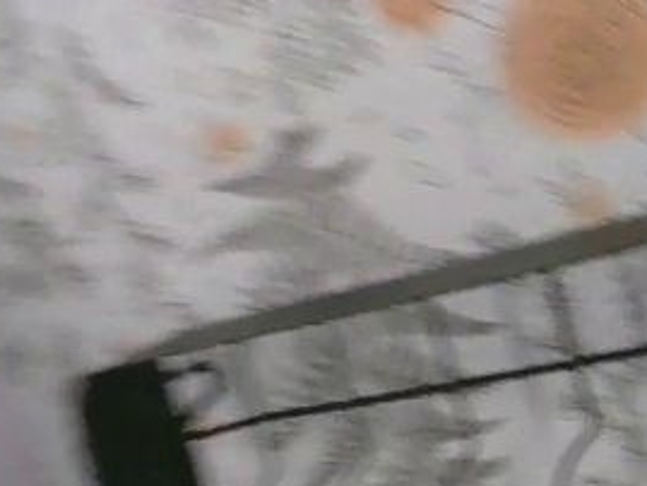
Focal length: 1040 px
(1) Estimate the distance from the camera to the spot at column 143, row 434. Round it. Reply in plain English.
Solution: Somewhere near 0.33 m.
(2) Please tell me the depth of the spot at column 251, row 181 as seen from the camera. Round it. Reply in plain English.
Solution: It's roughly 0.36 m from the lens.
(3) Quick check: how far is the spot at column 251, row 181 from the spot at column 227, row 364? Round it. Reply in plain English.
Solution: Roughly 0.07 m.
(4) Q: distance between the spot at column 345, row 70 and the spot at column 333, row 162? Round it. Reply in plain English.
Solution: It comes to 0.03 m.
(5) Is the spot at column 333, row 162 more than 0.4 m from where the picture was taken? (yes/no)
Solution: No
